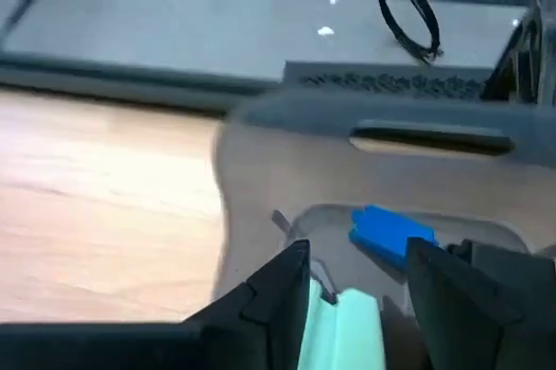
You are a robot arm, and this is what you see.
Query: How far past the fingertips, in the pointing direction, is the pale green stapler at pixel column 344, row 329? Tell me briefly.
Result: It's 0.9 centimetres.
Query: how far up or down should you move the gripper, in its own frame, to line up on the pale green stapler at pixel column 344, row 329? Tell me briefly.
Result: 3.9 centimetres down.
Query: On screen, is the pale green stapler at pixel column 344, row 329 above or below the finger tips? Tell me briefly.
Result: The pale green stapler at pixel column 344, row 329 appears below the finger tips in the 2D image.
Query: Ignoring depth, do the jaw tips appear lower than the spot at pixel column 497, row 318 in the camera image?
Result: No.
